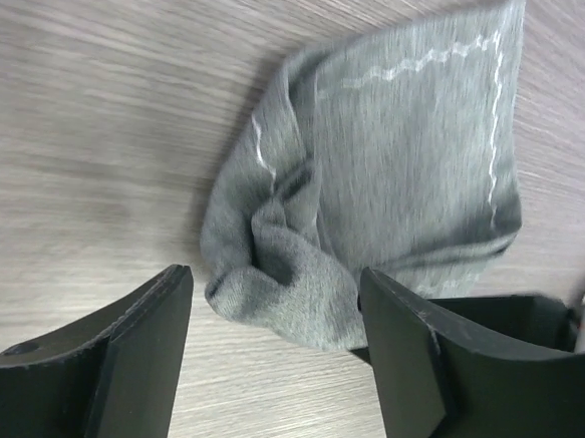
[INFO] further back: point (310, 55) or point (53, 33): point (310, 55)
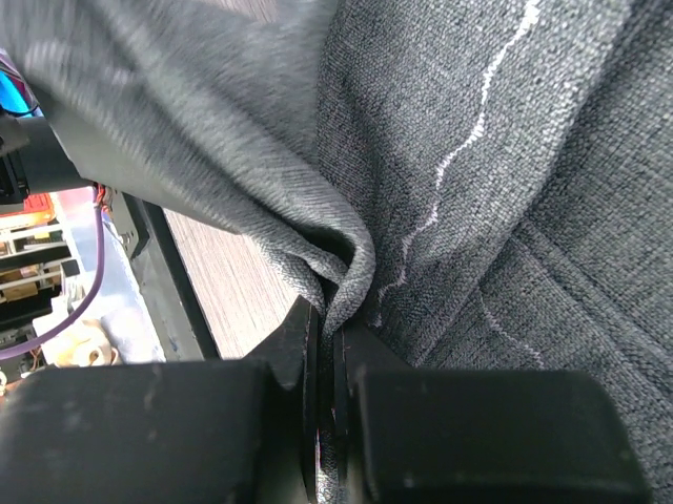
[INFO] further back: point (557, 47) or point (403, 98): point (403, 98)
